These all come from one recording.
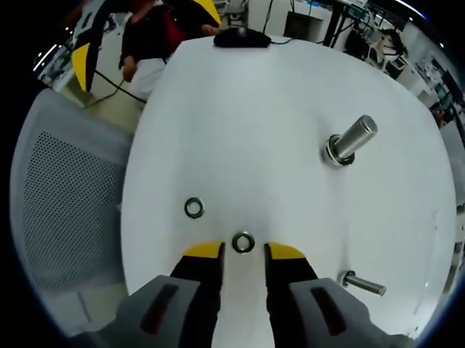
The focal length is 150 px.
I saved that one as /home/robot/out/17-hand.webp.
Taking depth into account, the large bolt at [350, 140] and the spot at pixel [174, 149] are 6.7 inches apart.
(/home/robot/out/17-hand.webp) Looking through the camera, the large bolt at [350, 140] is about 4.1 inches away.
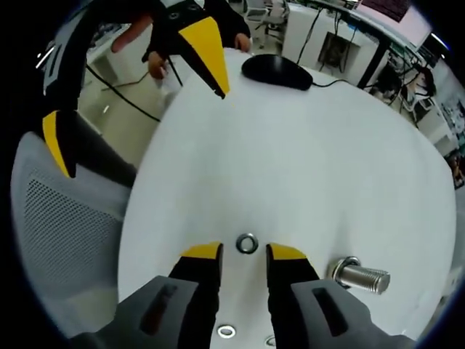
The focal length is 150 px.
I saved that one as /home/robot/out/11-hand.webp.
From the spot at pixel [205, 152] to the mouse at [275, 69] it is 6.2 inches.
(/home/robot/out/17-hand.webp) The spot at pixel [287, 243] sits 4.8 inches from the camera.
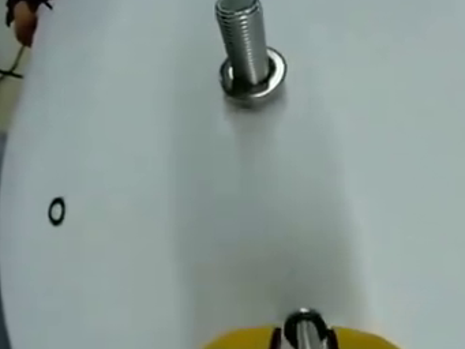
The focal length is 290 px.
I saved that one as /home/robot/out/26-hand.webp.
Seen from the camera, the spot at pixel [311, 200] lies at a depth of 5.5 inches.
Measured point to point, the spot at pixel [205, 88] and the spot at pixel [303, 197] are 3.5 inches apart.
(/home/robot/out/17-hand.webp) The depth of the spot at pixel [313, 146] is 5.9 inches.
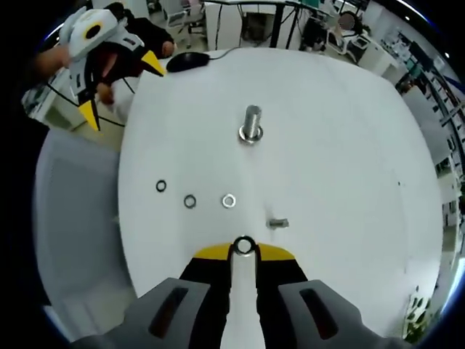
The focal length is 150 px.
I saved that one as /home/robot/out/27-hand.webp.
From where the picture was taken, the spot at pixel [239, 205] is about 8.0 inches away.
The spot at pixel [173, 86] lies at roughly 10.9 inches from the camera.
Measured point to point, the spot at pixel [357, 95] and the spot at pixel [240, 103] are 14.0 inches apart.
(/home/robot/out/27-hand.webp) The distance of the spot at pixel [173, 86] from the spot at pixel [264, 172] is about 10.7 inches.
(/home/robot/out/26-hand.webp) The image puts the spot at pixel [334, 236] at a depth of 5.2 inches.
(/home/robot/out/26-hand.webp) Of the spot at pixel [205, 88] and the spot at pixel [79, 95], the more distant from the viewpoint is the spot at pixel [79, 95].
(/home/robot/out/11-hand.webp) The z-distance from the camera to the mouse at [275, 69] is 7.0 inches.
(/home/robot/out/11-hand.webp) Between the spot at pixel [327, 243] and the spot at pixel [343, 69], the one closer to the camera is the spot at pixel [327, 243].
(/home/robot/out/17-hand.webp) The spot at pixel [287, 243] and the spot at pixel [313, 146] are 4.0 inches apart.
